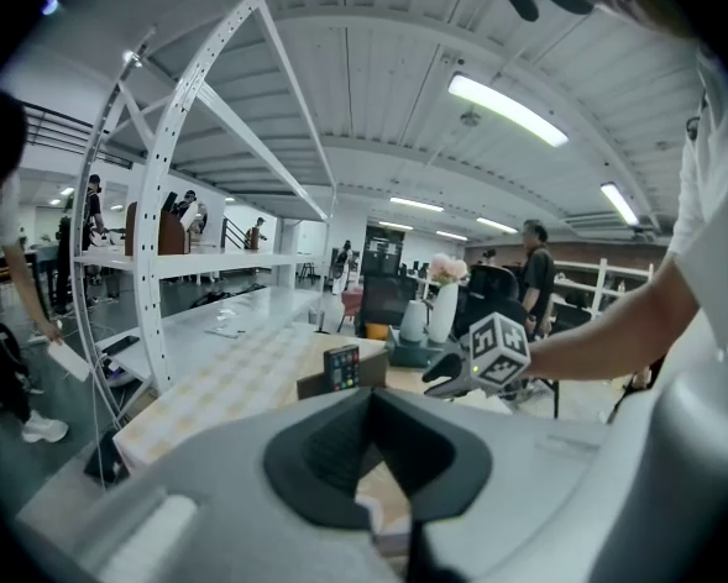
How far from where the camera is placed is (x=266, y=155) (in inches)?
23.27

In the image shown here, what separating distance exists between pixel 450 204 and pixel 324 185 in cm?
361.7

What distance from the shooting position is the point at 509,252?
433.2 cm

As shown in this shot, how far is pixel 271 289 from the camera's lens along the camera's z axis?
1.92m

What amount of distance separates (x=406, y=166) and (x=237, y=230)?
399.8 centimetres

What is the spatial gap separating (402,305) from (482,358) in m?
1.37

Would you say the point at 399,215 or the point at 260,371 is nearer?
the point at 260,371

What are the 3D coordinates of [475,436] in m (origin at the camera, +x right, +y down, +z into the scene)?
(0.038, 0.050, 0.048)

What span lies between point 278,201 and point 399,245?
3695 mm

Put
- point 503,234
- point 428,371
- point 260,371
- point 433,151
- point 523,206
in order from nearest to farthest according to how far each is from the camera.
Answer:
point 428,371 → point 260,371 → point 433,151 → point 523,206 → point 503,234

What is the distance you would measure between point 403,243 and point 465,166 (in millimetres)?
2380

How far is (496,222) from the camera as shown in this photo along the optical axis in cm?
384.2

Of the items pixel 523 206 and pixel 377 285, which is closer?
pixel 377 285

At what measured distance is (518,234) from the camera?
4.03 m

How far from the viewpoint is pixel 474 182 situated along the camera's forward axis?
2939 millimetres

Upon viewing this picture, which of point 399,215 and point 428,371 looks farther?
point 399,215

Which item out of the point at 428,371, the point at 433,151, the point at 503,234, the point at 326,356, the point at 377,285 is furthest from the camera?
the point at 503,234

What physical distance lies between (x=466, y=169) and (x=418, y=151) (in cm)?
83.9

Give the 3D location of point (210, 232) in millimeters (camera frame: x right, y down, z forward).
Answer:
(-2930, -1150, 2917)

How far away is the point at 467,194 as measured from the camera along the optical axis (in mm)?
3502

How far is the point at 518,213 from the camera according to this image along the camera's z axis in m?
3.51

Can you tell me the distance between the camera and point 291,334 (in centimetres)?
65.6

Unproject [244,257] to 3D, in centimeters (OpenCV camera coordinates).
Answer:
(-43.1, -12.5, 60.1)
